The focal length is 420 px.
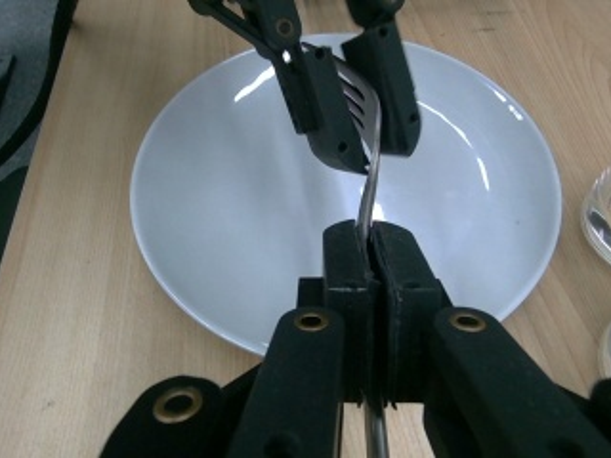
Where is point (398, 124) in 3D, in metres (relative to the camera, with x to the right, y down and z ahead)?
(0.030, -0.034, 0.132)

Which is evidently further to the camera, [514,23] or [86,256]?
[514,23]

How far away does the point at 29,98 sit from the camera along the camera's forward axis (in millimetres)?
1220

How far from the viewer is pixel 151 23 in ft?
1.03

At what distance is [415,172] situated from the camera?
0.707 feet

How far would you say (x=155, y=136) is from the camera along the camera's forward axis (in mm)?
214

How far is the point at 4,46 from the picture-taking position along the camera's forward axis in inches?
53.63

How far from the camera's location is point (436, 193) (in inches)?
8.15

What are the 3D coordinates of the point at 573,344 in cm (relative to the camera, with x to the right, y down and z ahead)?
(11.4, 4.9, 17.0)

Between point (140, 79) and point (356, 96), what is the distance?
194 mm

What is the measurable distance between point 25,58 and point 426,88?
1.50 metres

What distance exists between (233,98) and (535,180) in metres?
0.17

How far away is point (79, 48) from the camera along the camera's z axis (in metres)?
0.30

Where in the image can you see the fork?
(359, 107)

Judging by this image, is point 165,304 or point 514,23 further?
point 514,23

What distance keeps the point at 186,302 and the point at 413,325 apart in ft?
0.36

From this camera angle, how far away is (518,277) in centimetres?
16.2

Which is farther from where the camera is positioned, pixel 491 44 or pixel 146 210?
pixel 491 44
